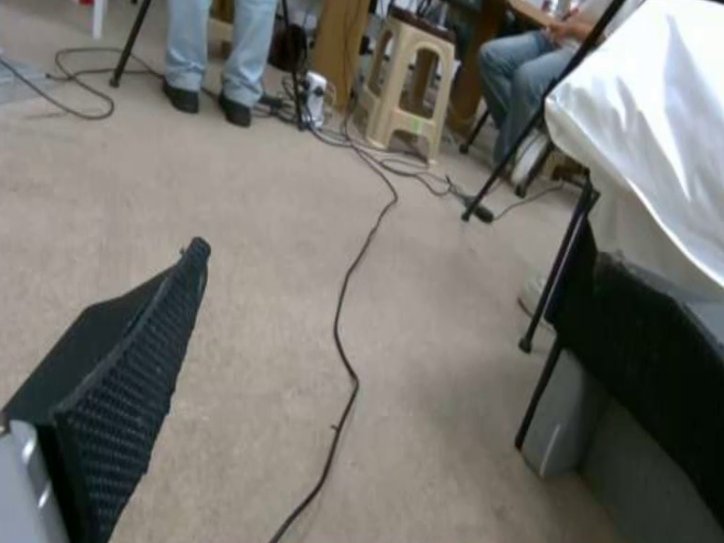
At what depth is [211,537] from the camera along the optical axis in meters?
0.499

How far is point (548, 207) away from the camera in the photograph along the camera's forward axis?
234.0 cm

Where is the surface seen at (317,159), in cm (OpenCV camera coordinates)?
(-16.0, -30.6, 166.7)

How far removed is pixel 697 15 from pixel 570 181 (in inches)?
104.71

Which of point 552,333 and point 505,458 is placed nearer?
point 505,458

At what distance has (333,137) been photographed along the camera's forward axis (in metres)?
1.939

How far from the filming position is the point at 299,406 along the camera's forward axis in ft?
2.299

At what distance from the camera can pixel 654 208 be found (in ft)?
1.560

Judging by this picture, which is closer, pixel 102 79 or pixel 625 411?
pixel 625 411

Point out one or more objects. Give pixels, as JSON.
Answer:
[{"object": "black cable", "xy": [337, 329]}]

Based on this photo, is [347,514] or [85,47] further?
[85,47]

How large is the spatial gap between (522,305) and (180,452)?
991 mm

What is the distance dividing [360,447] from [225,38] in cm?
235.0

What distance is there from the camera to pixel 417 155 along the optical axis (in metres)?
2.201

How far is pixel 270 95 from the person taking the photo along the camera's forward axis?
1967mm

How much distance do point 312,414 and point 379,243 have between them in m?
0.636

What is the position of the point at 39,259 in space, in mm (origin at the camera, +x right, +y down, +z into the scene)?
(-531, -14, 755)

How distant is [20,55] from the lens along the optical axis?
4.720ft
